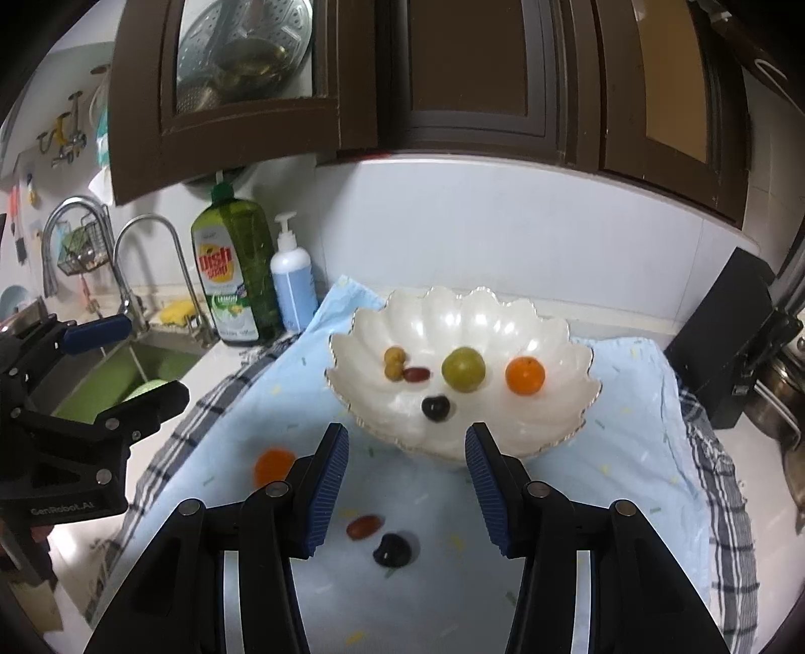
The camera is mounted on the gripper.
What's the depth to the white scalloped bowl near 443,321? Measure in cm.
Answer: Around 42.5 cm.
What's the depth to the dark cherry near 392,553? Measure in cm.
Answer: Around 18.9 cm.
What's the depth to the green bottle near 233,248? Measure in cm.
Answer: Around 35.0 cm.
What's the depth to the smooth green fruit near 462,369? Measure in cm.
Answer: Around 32.6 cm.
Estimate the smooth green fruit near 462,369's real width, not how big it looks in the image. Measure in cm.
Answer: I'd estimate 4.7 cm.
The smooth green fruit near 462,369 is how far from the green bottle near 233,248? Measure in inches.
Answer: ~12.9 in
